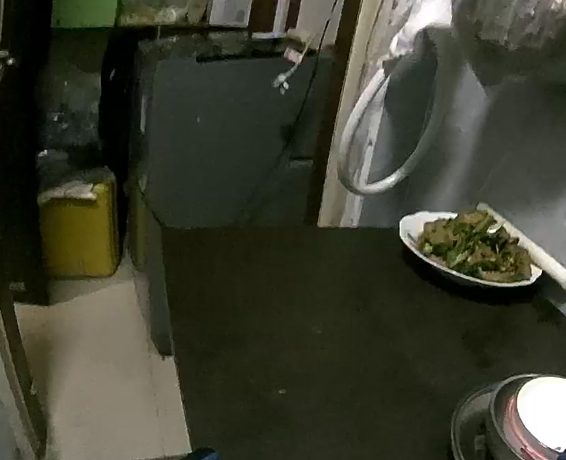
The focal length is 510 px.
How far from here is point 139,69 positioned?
1334 mm

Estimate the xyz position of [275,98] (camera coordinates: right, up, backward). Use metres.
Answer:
(-0.026, 0.311, -1.195)

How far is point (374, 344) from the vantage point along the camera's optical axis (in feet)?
1.579

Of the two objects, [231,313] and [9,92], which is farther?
[9,92]

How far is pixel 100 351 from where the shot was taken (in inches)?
58.80

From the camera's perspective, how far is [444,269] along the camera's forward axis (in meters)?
0.565

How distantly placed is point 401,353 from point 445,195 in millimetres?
454

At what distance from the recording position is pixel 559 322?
556 millimetres

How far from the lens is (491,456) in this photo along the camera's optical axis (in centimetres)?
31.6

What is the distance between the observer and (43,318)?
1602 mm

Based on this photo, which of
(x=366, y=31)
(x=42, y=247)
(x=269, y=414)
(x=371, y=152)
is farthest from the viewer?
(x=42, y=247)

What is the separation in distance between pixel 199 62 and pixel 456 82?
582 mm

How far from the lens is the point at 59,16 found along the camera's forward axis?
1.655 metres

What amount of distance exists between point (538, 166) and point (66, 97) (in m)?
1.586

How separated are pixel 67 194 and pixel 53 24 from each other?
0.653 meters

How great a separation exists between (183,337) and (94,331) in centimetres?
125.3

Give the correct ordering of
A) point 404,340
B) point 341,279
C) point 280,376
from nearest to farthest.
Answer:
point 280,376 → point 404,340 → point 341,279

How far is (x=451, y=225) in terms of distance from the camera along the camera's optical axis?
0.637 meters

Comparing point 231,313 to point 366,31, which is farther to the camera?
point 366,31

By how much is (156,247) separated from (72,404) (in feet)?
1.613

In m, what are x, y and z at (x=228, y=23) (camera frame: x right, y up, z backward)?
(-0.236, 0.797, -1.872)

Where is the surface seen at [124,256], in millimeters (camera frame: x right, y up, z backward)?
(-620, -84, -1938)

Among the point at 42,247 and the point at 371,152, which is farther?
the point at 42,247
